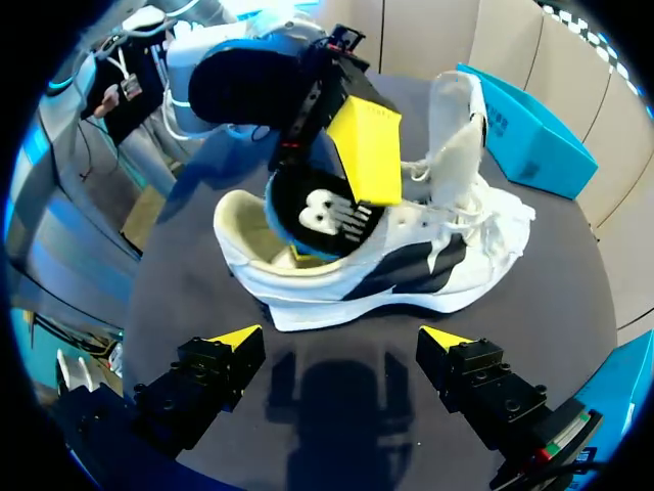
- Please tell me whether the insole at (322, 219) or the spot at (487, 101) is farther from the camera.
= spot at (487, 101)
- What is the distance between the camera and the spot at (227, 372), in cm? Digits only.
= 6.3
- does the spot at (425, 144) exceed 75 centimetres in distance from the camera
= no
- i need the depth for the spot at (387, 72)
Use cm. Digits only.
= 124.4
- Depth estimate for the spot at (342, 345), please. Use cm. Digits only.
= 18.9
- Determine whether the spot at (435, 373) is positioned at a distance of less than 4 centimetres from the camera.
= no
